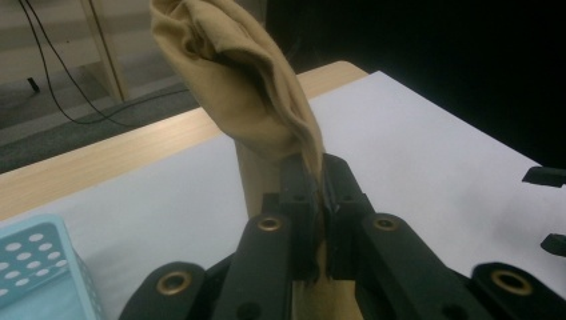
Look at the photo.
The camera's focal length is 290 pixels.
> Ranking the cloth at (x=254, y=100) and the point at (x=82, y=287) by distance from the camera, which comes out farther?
point at (x=82, y=287)
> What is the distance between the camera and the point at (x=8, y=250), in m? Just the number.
0.233
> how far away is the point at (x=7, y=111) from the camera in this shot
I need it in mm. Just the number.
1292
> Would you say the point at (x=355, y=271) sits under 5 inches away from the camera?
Yep.
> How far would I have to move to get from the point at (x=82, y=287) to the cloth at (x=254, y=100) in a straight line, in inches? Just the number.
8.1
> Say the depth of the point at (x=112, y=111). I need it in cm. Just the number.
139.8
